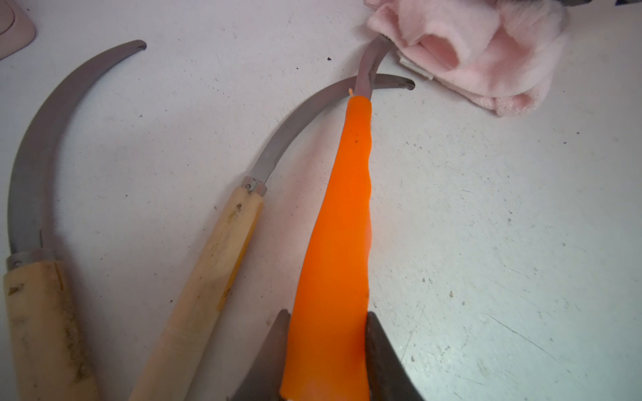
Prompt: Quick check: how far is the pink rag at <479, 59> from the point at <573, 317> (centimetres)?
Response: 19.4

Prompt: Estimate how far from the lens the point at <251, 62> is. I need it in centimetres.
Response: 18.9

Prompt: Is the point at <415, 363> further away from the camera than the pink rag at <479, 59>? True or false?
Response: False

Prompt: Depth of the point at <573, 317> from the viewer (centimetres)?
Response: 15.7

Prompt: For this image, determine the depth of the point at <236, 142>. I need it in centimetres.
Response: 16.7

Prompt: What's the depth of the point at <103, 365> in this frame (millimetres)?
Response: 122

